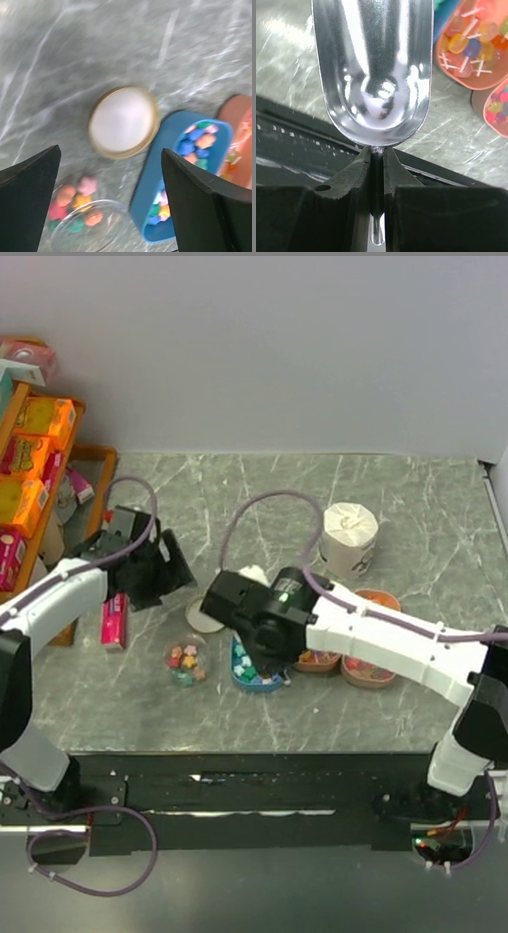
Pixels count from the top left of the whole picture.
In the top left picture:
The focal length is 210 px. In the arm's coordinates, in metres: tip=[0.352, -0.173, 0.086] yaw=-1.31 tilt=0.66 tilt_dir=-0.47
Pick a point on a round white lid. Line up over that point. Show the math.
Round white lid: pixel (124, 122)
Going straight down, the gripper lands at: (78, 117)
Error right in the picture ≈ 0.054 m
Error up in the picture ≈ -0.012 m
Picture right, in the arm's axes = (cos(yaw), sin(yaw)) = (cos(-1.31), sin(-1.31)) = (0.258, -0.966)
Picture up, in the arm's axes = (-sin(yaw), cos(yaw)) = (0.966, 0.258)
Move = error right × picture right + error up × picture up = 0.054 × (0.258, -0.966) + (-0.012) × (0.966, 0.258) = (0.002, -0.055) m
New position = tip + move = (0.352, -0.173) + (0.002, -0.055) = (0.354, -0.228) m
Length of the move = √(0.002² + (-0.055)²) = 0.055 m
Already lined up (within 0.02 m)? 0.055 ≥ 0.02, so no
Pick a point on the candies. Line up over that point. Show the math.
Candies: pixel (197, 143)
Going straight down, the gripper lands at: (78, 117)
Error right in the picture ≈ 0.154 m
Error up in the picture ≈ -0.051 m
Picture right, in the arm's axes = (cos(yaw), sin(yaw)) = (cos(-1.31), sin(-1.31)) = (0.258, -0.966)
Picture up, in the arm's axes = (-sin(yaw), cos(yaw)) = (0.966, 0.258)
Move = error right × picture right + error up × picture up = 0.154 × (0.258, -0.966) + (-0.051) × (0.966, 0.258) = (-0.010, -0.162) m
New position = tip + move = (0.352, -0.173) + (-0.010, -0.162) = (0.342, -0.335) m
Length of the move = √((-0.010)² + (-0.162)²) = 0.162 m
Already lined up (within 0.02 m)? 0.162 ≥ 0.02, so no
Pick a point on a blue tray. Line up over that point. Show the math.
Blue tray: pixel (147, 183)
Going straight down, the gripper lands at: (78, 117)
Error right in the picture ≈ 0.081 m
Error up in the picture ≈ -0.097 m
Picture right, in the arm's axes = (cos(yaw), sin(yaw)) = (cos(-1.31), sin(-1.31)) = (0.258, -0.966)
Picture up, in the arm's axes = (-sin(yaw), cos(yaw)) = (0.966, 0.258)
Move = error right × picture right + error up × picture up = 0.081 × (0.258, -0.966) + (-0.097) × (0.966, 0.258) = (-0.073, -0.103) m
New position = tip + move = (0.352, -0.173) + (-0.073, -0.103) = (0.279, -0.276) m
Length of the move = √((-0.073)² + (-0.103)²) = 0.126 m
Already lined up (within 0.02 m)? 0.126 ≥ 0.02, so no
